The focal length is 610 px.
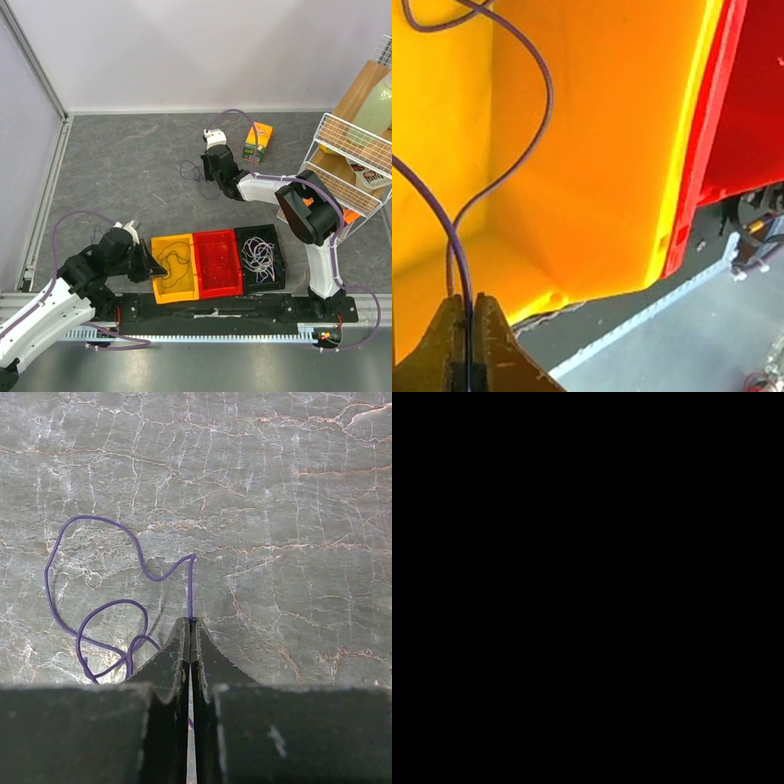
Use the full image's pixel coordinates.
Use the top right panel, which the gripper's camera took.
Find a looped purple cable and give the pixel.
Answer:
[547,92]

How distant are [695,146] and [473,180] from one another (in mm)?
85

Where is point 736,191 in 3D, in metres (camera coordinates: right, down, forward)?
(0.072, -0.002, 0.319)

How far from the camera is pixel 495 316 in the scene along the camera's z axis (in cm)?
12.5

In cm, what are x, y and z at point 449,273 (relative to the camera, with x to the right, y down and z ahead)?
(-5.0, 2.8, 21.4)

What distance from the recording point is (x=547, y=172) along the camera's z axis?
0.714ft

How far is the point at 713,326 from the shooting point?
59.0 centimetres

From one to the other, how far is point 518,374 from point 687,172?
117 mm

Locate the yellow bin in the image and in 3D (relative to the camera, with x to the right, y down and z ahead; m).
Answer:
(640, 167), at (0.015, -0.008, 0.192)

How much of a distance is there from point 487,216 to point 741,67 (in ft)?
0.439

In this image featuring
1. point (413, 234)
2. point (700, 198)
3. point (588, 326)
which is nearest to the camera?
point (413, 234)

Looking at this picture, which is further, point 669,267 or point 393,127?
point 669,267

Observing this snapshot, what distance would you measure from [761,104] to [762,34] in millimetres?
31

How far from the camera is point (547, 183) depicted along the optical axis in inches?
8.65

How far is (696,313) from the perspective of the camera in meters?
0.533

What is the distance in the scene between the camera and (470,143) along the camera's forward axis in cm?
22.3

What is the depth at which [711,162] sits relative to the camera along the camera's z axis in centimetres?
31.8

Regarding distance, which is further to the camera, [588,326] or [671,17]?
[588,326]

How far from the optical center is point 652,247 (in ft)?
0.660
